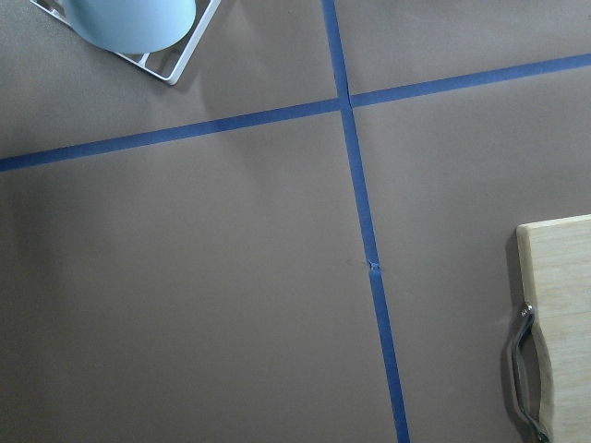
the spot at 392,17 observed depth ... 0.335 meters
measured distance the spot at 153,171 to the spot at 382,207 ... 0.183 meters
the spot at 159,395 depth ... 0.346 meters
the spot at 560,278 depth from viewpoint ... 0.325 meters
